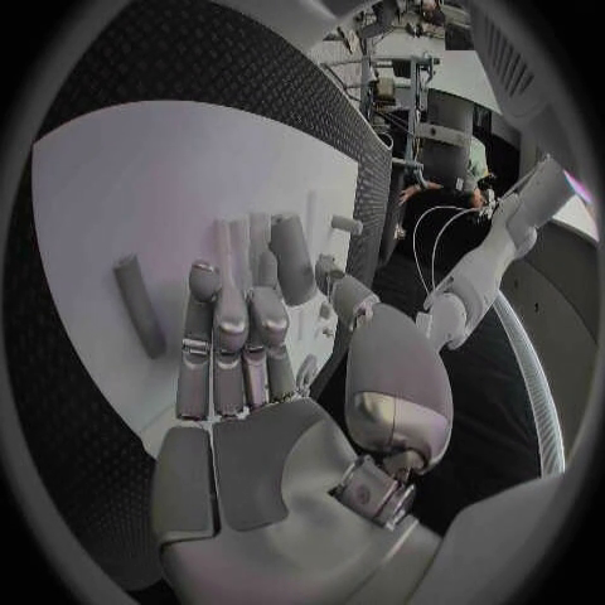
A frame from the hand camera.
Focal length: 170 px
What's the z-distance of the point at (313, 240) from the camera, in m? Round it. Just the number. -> 0.21
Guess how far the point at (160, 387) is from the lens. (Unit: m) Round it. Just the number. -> 0.10
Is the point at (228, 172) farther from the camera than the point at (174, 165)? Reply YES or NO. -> YES
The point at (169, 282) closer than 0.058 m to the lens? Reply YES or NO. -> NO
